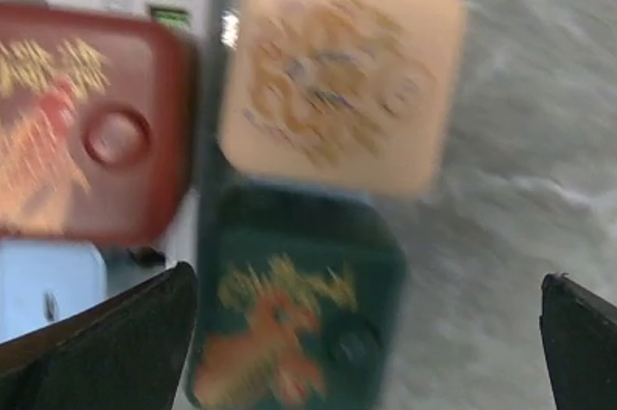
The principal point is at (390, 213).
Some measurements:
Q1. Determine the 3D coordinates of the light blue socket strip in the camera frame, defined as x right, y down, z forward, and express them in mm.
A1. (-94, 20, 163)

